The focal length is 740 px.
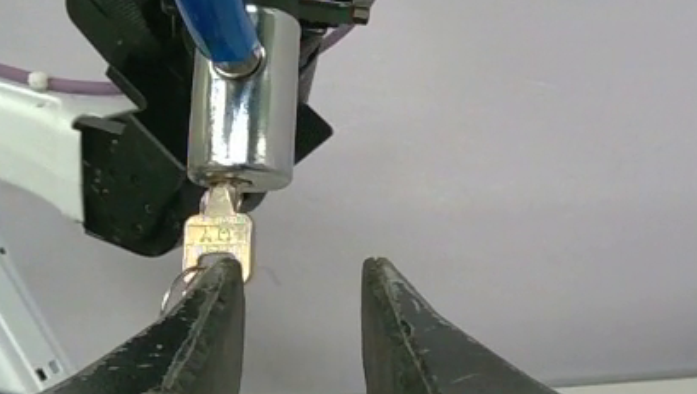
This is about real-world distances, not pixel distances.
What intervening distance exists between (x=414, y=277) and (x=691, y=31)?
39.3cm

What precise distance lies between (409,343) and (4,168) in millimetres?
331

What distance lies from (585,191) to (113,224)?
62.8 centimetres

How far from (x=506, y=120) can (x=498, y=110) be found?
0.63 inches

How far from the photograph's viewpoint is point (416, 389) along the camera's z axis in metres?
0.083

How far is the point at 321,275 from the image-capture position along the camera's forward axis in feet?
2.644

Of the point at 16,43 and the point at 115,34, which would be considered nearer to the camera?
the point at 115,34

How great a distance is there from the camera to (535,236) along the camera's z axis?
84.6 centimetres

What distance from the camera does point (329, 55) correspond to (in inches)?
28.22

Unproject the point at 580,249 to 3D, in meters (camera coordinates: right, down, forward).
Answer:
(0.266, 0.061, 0.865)

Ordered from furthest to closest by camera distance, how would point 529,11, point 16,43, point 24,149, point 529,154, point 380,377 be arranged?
point 529,154 > point 529,11 > point 16,43 > point 24,149 > point 380,377

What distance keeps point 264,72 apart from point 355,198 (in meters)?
0.624

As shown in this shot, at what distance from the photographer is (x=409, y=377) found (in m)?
0.087

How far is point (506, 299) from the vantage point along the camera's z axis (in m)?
0.869

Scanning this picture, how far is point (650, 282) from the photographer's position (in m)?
0.904

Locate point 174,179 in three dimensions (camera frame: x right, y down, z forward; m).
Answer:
(-0.074, -0.007, 0.307)

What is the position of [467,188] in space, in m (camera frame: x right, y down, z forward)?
(0.128, -0.010, 0.805)

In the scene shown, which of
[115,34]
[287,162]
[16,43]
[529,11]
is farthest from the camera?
[529,11]

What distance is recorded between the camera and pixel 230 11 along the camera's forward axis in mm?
125

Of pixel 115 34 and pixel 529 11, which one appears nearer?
pixel 115 34

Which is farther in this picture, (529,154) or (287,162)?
(529,154)

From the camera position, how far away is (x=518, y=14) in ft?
2.444

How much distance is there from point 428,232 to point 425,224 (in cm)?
1.2
